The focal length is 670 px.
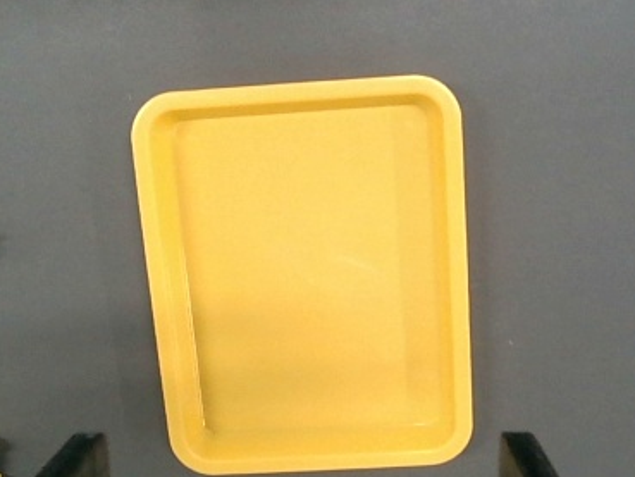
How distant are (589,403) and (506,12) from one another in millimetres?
347

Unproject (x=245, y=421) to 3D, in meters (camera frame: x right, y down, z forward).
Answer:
(-0.066, 0.166, 0.614)

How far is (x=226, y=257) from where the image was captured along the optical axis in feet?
1.91

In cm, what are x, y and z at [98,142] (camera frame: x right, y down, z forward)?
(-18.7, -8.3, 57.2)

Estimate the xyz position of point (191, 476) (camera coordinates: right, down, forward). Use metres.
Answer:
(-0.117, 0.222, 0.632)

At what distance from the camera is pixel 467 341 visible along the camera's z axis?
55.6 cm

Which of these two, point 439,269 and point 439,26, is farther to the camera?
point 439,269

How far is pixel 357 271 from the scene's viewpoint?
1.892 ft

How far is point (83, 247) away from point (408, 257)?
0.29 m

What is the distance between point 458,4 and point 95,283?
1.288 feet

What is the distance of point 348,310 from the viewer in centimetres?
58.5

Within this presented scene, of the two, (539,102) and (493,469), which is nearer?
(539,102)

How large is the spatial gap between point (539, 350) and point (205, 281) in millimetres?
299

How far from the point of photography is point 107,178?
57.8 cm

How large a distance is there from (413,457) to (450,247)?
0.624 feet

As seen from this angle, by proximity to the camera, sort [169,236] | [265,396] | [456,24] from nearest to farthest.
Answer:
[456,24]
[169,236]
[265,396]

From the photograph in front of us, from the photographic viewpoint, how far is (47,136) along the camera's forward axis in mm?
574

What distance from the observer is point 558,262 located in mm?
565

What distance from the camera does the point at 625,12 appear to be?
1.706 ft

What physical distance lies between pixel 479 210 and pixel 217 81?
0.802 feet

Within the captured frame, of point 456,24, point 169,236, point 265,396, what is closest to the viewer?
point 456,24

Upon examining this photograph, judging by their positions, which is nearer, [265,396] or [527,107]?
[527,107]

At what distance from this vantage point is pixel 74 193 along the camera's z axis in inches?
22.96
